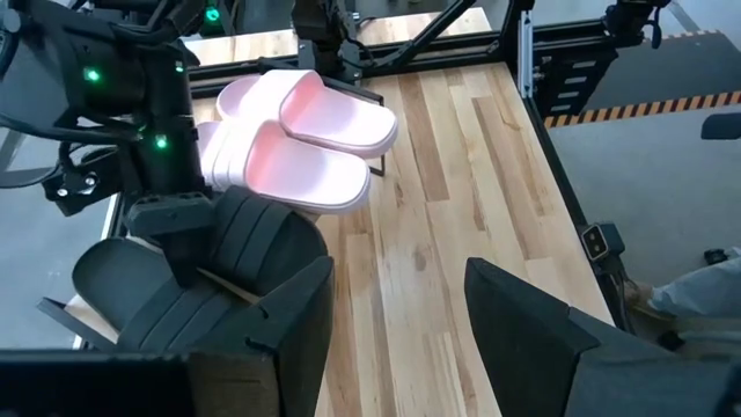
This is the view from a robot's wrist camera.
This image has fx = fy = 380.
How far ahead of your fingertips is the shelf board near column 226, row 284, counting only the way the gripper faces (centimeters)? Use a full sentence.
Only counting the approach direction, the shelf board near column 226, row 284 is forward of the fingertip plane by 24.3 cm.
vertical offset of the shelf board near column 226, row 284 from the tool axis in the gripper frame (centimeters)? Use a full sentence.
The up/down offset of the shelf board near column 226, row 284 from the tool axis, in the end effector's frame, is 14.8 cm down.
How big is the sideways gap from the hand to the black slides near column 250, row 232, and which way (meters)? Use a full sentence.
Relative to the jaws, the side-to-side position of the black slides near column 250, row 232 is 0.138 m to the left.
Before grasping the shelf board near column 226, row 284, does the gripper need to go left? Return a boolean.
True
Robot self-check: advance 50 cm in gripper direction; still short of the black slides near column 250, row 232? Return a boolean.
False
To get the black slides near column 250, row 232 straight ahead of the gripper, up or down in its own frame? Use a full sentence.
In the gripper frame, pointing straight at the black slides near column 250, row 232 requires the gripper to move down.
